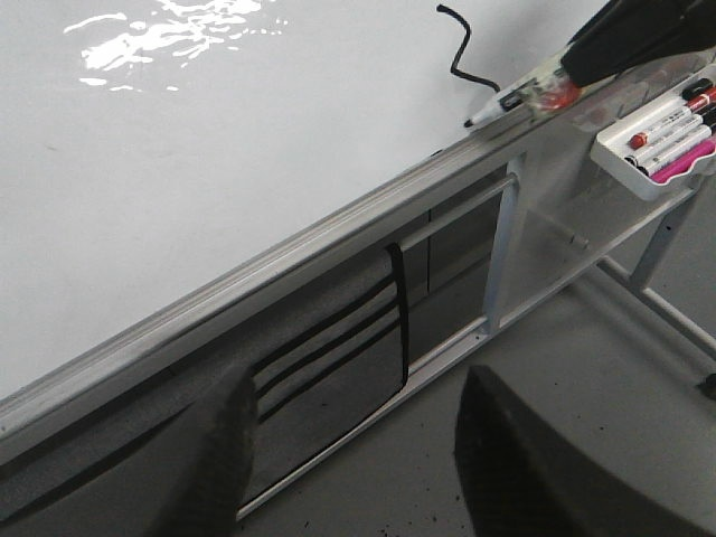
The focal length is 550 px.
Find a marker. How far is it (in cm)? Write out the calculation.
Pixel: (506, 101)
Edges: (464, 125), (517, 93)
Apparent size = √((517 − 464)² + (125 − 93)²) = 62 px
Physical size ≈ 4.3 cm
Distance = focal length × physical size ÷ apparent size = 550 × 4.3 ÷ 62 = 38.1 cm
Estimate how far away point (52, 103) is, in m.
0.266
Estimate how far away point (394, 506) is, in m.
1.010
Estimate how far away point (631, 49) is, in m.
0.291
